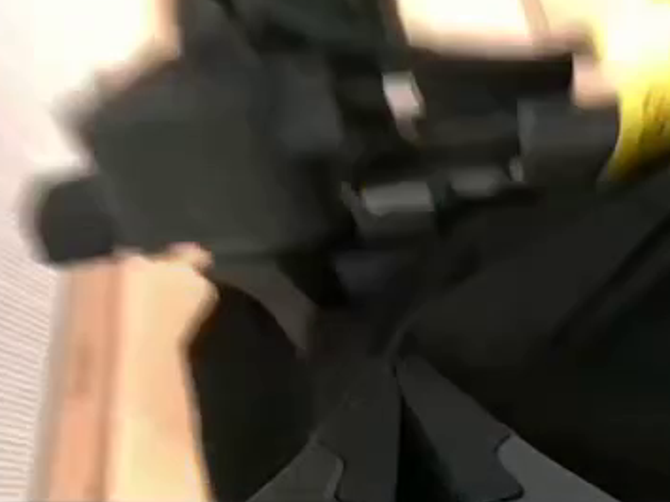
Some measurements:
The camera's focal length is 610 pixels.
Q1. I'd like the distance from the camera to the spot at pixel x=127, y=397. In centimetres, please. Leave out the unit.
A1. 29.7

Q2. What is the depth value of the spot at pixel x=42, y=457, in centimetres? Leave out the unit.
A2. 29.7

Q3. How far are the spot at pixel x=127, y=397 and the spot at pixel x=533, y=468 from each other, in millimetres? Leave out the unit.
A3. 268

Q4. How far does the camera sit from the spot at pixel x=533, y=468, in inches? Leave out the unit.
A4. 2.6

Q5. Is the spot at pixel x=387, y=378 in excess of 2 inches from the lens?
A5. Yep.

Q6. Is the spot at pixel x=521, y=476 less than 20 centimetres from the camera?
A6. Yep.

